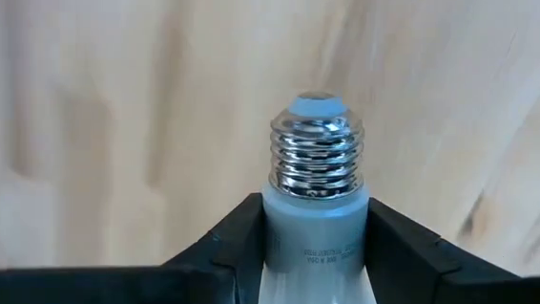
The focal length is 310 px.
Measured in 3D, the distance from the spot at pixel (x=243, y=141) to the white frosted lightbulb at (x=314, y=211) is 16.4cm.
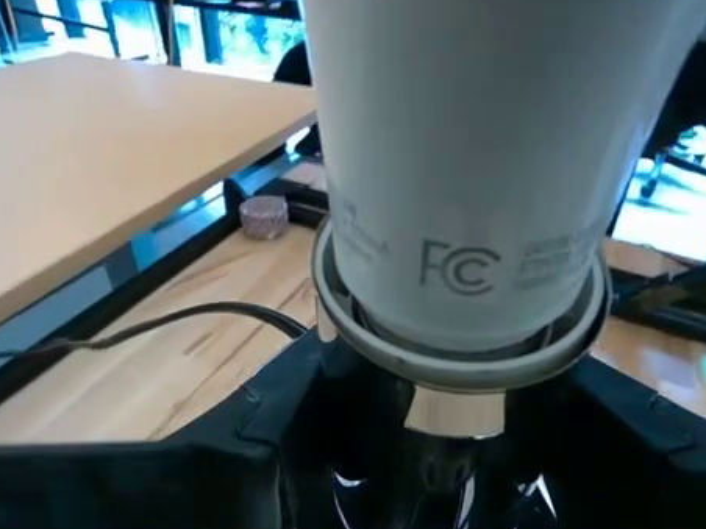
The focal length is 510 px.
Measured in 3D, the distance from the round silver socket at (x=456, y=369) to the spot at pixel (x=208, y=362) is 48.6cm.
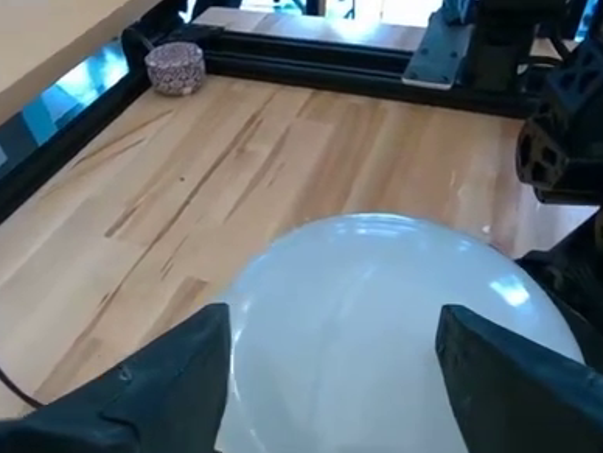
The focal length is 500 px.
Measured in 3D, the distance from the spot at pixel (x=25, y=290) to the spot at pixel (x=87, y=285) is 4.7cm.
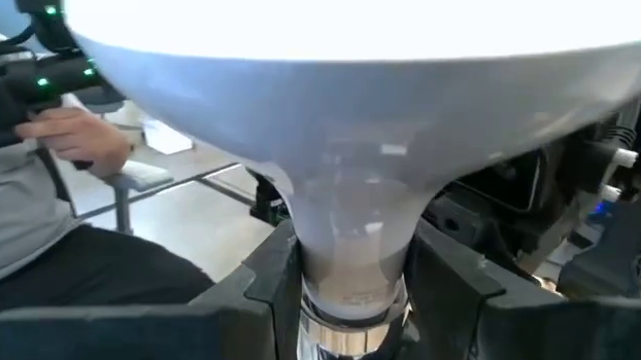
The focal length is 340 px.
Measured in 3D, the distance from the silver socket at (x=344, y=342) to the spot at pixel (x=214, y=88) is 8.6cm.
